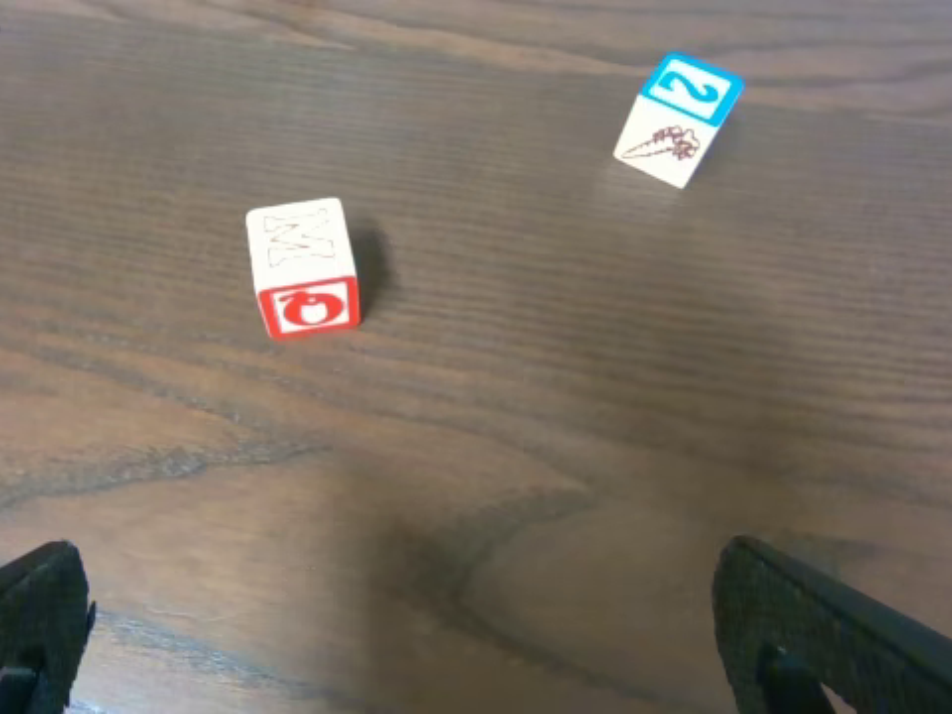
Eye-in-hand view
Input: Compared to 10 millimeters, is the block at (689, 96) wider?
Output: Yes
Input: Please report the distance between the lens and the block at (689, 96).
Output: 22.2 centimeters
